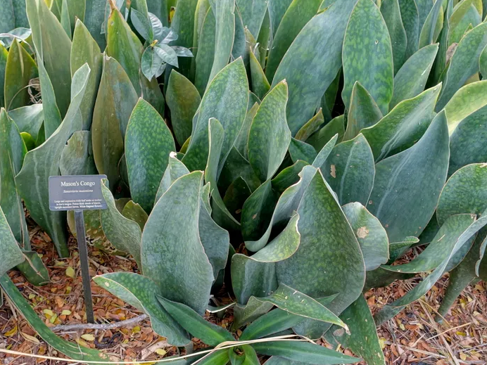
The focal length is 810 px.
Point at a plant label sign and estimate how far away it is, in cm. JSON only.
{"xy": [76, 193], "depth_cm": 196.4}
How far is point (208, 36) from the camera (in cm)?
234.5
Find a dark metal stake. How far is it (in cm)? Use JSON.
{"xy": [84, 265], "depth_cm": 209.9}
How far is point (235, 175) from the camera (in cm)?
226.0
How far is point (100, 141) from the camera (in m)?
2.272
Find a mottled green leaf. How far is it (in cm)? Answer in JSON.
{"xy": [410, 181], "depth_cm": 210.3}
